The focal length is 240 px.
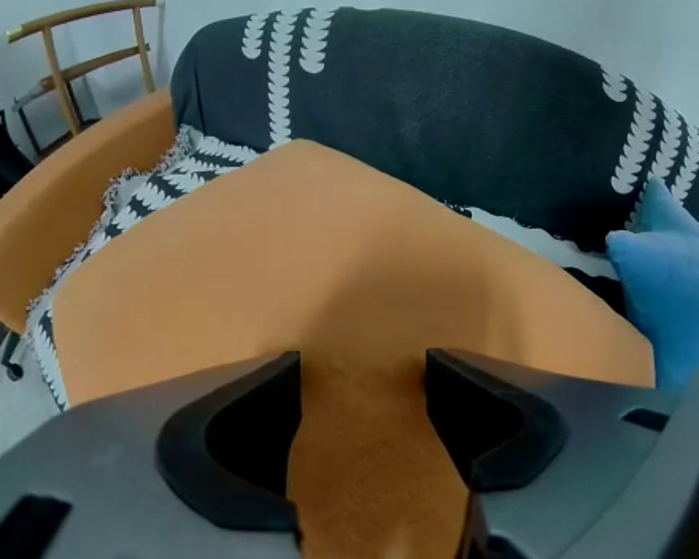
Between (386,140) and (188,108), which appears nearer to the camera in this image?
(386,140)

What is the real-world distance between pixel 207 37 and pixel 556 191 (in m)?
0.683

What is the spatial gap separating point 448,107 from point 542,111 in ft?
0.432

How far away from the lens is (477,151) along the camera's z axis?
0.283 metres

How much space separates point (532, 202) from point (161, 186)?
646 millimetres

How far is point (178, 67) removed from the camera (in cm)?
32.3

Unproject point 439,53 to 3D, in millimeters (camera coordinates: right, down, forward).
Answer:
(116, -293, 218)

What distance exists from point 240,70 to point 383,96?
0.269 metres

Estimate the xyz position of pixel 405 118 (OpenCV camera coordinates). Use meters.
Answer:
(0.080, -0.228, 0.289)

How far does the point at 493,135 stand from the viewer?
0.261 m

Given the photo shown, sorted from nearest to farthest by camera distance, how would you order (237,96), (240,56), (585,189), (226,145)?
1. (585,189)
2. (240,56)
3. (237,96)
4. (226,145)

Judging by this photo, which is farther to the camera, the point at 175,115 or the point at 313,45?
the point at 175,115

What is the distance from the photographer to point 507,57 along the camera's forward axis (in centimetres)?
19.1

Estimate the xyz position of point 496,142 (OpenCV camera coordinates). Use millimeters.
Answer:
(205, -186, 264)

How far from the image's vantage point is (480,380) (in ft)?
0.216

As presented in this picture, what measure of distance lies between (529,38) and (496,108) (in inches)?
4.64

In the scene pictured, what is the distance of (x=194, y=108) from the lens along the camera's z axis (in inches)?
14.53

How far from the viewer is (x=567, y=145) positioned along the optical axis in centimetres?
22.4

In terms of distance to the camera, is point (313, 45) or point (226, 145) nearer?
point (313, 45)

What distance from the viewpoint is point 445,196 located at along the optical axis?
0.347 metres

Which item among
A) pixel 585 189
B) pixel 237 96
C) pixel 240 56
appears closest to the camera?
pixel 585 189

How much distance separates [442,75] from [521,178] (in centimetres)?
18.8

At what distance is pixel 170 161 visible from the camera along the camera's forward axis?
0.391 metres
